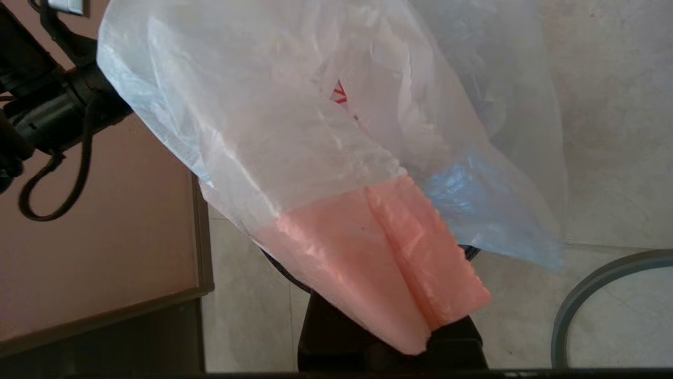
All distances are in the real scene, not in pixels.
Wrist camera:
Point x=611, y=218 and point x=579, y=161 sit about 6.6 cm from each other.
The segment joining point x=125, y=340 and point x=556, y=316 has a length of 83.8 cm.
In this image, the depth of point x=579, y=161 is roughly 35.9 cm.
Of point x=611, y=218 and point x=199, y=257, nearest the camera position is point x=611, y=218.
Point x=199, y=257 and point x=616, y=360 sit about 82.4 cm from each other.
Of the two, point x=556, y=316 and point x=125, y=340, the one nearest the camera is point x=556, y=316.
From where the picture was taken, point x=616, y=360 is about 35.6 cm away.
The range from the camera to point x=195, y=241 is 85.4 cm.
